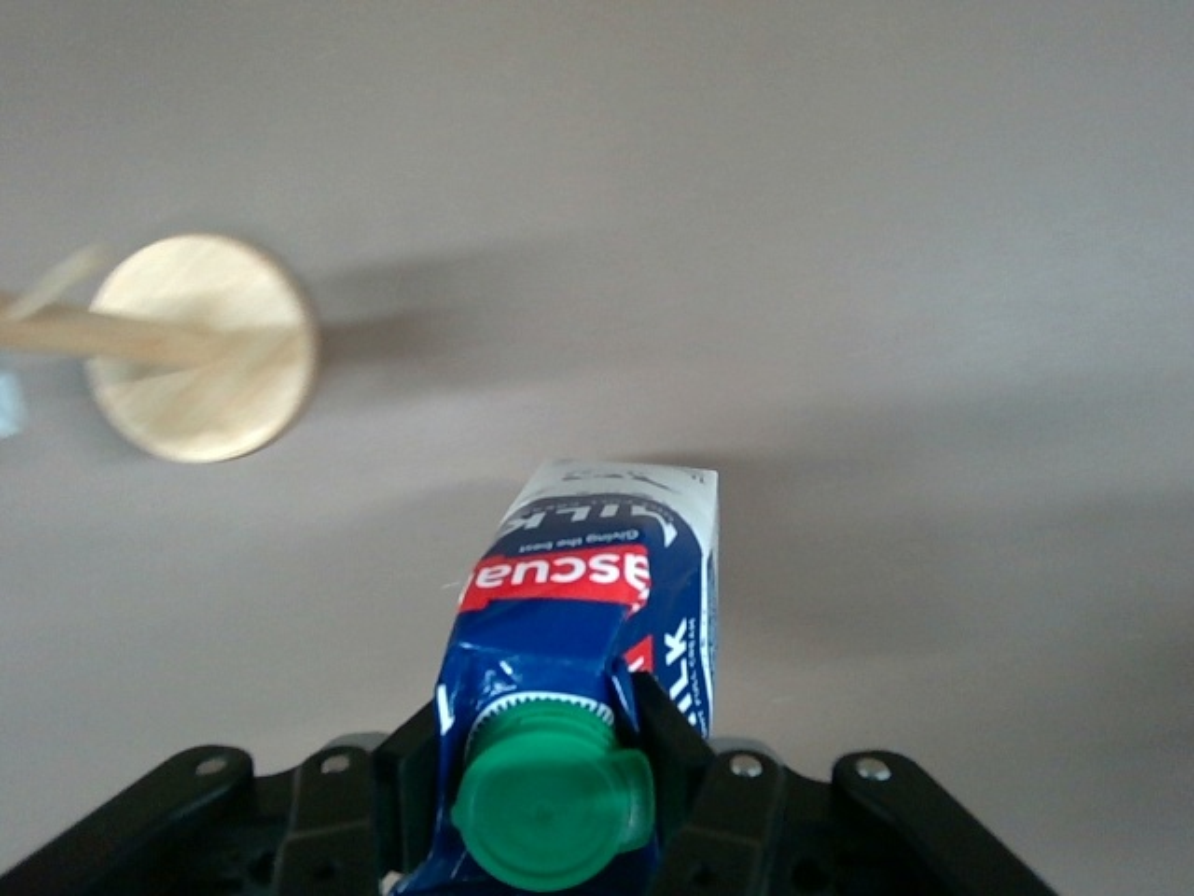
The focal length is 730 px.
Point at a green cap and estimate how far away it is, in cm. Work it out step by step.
Location: (553, 801)
Edge pixels: (464, 843), (621, 748)
Apparent span = √((621 − 464)² + (843 − 748)²) = 184 px
True span ≈ 2.9 cm
Depth = focal length × true span / apparent span = 730 × 2.9 / 184 = 11.5 cm
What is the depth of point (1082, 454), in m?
0.40
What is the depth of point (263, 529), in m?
0.41
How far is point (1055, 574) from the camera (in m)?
0.40
